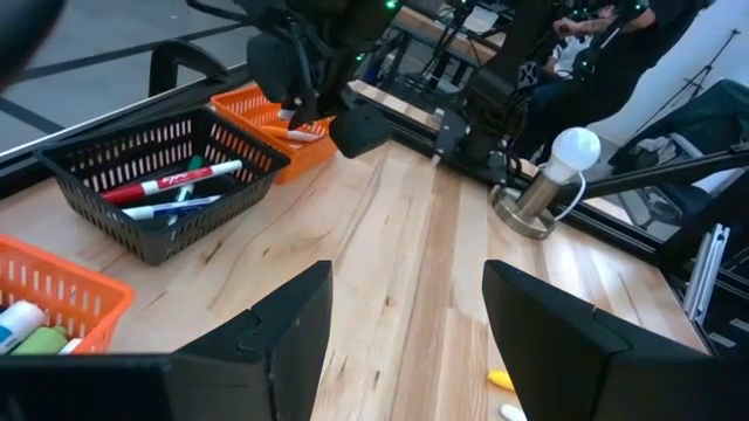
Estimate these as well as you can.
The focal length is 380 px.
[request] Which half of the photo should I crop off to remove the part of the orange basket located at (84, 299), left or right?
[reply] left
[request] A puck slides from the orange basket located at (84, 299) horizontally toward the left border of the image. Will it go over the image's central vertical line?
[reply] no
